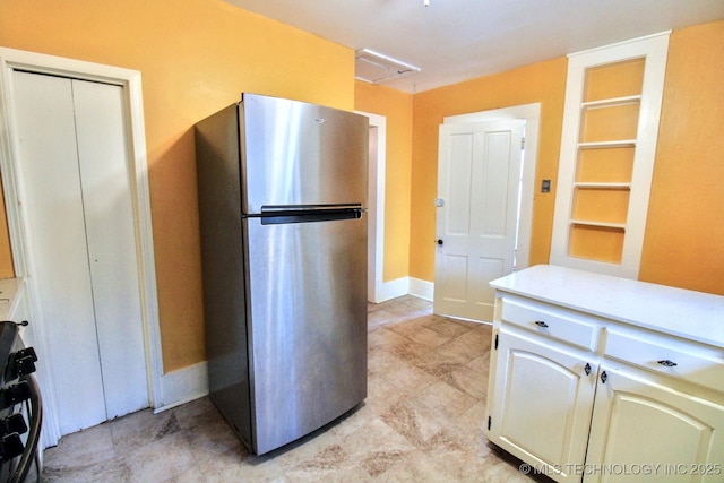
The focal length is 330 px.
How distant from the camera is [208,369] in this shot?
2158 mm

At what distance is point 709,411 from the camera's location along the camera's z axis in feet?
3.62

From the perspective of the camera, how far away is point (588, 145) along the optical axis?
2688mm

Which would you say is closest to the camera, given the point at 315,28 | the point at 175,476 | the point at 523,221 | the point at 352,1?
the point at 175,476

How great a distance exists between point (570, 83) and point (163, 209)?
10.4 feet

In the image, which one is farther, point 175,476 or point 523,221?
point 523,221

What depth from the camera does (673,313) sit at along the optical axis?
130 cm

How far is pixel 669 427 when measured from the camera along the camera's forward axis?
1.18 meters

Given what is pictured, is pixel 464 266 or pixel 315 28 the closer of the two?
pixel 315 28

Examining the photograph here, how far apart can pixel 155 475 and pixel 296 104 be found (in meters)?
1.88

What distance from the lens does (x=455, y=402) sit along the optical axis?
2.18 m

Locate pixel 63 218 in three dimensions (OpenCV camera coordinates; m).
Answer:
(-1.55, -0.12, 1.74)

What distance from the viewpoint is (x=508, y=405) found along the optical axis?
1614 mm

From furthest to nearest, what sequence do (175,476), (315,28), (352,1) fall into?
1. (315,28)
2. (352,1)
3. (175,476)

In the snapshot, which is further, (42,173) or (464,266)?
(464,266)

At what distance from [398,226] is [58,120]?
3096mm

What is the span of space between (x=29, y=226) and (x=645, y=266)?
3.82 meters

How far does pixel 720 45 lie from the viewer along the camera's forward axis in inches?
83.2

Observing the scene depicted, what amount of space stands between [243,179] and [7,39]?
1.24 metres

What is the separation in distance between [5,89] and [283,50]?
1459mm

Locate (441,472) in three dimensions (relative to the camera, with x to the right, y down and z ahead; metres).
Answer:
(0.39, 1.13, 1.64)

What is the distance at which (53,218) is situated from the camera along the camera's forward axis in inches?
67.6

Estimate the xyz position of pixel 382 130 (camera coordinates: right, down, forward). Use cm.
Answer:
(23, -121, 365)
